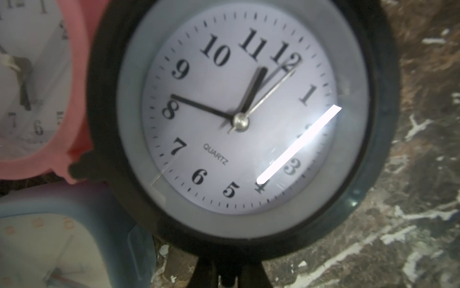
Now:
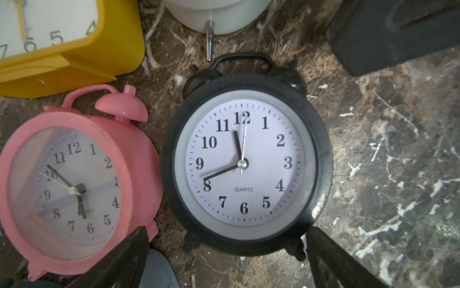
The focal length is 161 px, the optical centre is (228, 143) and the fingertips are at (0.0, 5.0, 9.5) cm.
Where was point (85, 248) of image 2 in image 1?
[29, 152]
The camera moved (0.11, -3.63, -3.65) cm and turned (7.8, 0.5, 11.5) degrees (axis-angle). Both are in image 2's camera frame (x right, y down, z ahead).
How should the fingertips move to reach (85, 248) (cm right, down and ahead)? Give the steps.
Same point in image 1: (29, 152)
Lens distortion: small
Without the rotation = (29, 152) rotated by (-7.8, -0.5, -11.5) degrees = (27, 216)
Disparity in x = 27 - 85 = -58 px
Pixels from centre = 27 - 228 = -201 px
Depth = (focal length × move right - pixels from centre × move ahead) / disparity = (161 × 0.11 - (-201) × (-3.65)) / (-58) = (17.71 - 733.65) / (-58) = -715.94 / (-58) = 12.3 cm
Right of the camera ≈ -10.9 cm
Down from the camera ≈ 7.5 cm
Offset = (right, down, depth) - fingertips = (-10.9, 7.5, 12.3) - (0.0, 5.0, 9.5) = (-10.9, 2.5, 2.8) cm
Between the fingers? no
